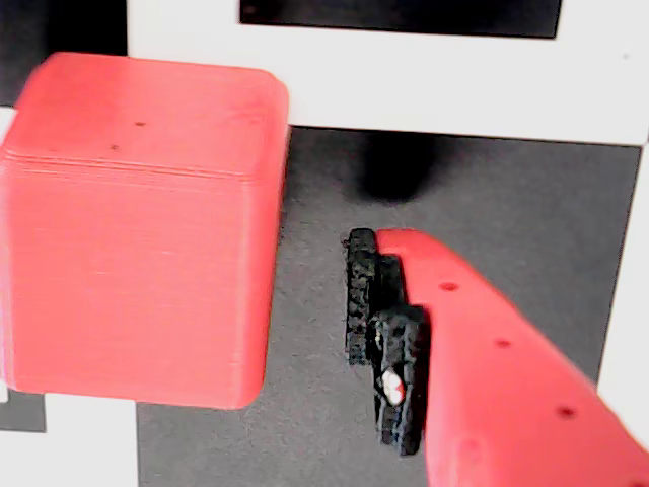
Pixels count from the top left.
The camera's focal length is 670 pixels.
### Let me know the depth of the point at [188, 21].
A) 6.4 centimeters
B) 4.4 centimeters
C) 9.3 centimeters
C)

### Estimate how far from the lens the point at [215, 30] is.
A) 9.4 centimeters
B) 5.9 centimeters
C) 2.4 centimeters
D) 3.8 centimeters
A)

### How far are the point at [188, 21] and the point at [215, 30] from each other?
0.4 centimeters

